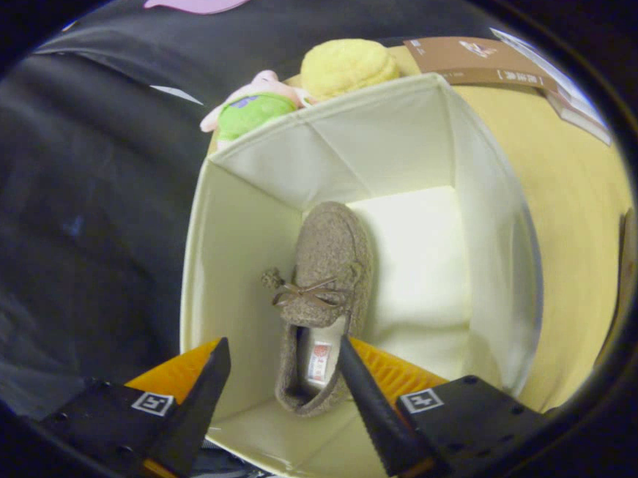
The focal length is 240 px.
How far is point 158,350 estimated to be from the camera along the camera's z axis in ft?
1.66

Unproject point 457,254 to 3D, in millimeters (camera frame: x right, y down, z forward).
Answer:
(133, 15, 203)

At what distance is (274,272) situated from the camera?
0.768 ft

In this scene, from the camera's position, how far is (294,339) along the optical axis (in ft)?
0.69

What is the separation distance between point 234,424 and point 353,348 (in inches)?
5.59

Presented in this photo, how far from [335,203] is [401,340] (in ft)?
0.56

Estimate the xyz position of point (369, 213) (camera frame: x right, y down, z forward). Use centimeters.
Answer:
(5.6, -3.3, 26.1)

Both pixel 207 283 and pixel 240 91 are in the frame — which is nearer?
pixel 207 283

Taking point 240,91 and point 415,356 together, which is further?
point 240,91

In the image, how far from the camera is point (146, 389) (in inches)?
2.44

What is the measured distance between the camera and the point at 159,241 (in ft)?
1.94

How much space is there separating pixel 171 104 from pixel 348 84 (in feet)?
2.38

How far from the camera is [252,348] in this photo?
19.2 centimetres

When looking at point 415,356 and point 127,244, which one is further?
point 127,244

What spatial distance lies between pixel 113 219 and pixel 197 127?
0.50 metres

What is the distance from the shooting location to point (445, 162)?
18.5 centimetres

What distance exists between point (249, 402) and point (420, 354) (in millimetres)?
171

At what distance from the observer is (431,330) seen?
0.620 feet

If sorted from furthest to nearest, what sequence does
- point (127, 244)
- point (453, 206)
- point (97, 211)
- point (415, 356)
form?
point (127, 244) > point (97, 211) > point (453, 206) > point (415, 356)

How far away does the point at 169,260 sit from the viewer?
0.61 meters

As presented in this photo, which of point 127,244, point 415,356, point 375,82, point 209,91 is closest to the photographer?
point 415,356

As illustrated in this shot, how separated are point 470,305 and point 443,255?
2.39 inches

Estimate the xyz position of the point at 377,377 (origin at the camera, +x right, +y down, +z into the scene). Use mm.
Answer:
(29, 71, 90)
